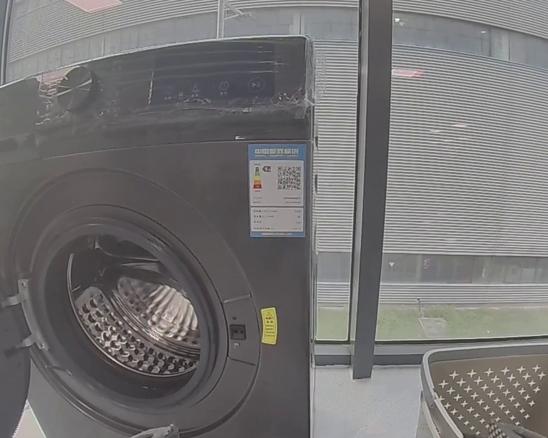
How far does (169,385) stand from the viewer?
0.510 m

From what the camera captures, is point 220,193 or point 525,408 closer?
point 220,193

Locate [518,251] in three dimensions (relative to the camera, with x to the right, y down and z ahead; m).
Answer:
(0.868, 0.093, 0.954)

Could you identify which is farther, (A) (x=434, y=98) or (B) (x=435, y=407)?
(A) (x=434, y=98)

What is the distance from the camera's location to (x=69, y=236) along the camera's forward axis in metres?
0.443

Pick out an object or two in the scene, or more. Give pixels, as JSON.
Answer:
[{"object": "drum", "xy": [140, 316]}]

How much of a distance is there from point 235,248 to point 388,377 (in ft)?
2.829

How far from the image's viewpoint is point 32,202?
0.443 meters

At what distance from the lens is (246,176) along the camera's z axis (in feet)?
1.263

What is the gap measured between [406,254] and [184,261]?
82.1 centimetres

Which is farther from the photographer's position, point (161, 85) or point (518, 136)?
point (518, 136)

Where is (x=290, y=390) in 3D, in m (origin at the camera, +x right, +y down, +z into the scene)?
(0.019, 0.247, 0.430)

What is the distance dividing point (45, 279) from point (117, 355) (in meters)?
0.210

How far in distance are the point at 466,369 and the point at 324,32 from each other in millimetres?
989

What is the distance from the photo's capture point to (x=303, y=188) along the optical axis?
1.244ft

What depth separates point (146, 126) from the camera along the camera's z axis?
0.387 metres

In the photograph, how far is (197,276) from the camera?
0.429 metres

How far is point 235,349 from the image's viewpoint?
1.434 ft
